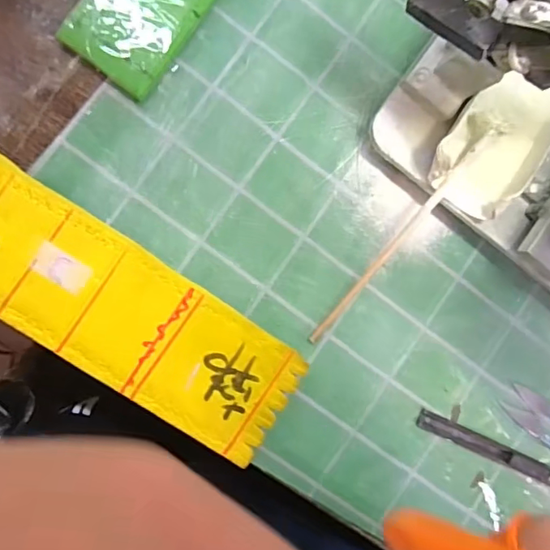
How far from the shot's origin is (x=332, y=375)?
0.327 meters

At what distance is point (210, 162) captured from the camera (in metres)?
0.300

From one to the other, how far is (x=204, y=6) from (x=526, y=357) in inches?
11.49

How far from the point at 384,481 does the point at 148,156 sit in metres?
0.243

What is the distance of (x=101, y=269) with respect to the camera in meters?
0.271

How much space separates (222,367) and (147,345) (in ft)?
0.138

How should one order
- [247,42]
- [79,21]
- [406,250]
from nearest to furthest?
[79,21]
[247,42]
[406,250]

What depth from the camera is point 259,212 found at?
309mm

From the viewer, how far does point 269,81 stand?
0.304 metres

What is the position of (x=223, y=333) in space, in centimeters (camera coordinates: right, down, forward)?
(-2.8, 3.1, 28.7)

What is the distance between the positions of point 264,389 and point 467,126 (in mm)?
190

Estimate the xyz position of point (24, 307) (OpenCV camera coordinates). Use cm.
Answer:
(-12.8, 1.6, 26.6)

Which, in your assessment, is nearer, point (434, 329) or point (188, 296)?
point (188, 296)

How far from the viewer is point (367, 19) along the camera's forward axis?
0.315 m

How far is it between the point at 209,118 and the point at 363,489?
0.798 feet

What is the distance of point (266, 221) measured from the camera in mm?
310

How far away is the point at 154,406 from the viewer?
283 mm

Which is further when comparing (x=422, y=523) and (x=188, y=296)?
(x=188, y=296)

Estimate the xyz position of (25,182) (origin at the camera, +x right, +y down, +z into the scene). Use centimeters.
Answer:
(-12.8, -4.7, 26.2)

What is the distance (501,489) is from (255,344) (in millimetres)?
196

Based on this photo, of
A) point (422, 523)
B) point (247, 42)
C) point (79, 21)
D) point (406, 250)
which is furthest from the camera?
point (406, 250)

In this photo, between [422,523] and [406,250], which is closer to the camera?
[422,523]

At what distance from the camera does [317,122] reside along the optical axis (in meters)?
0.312
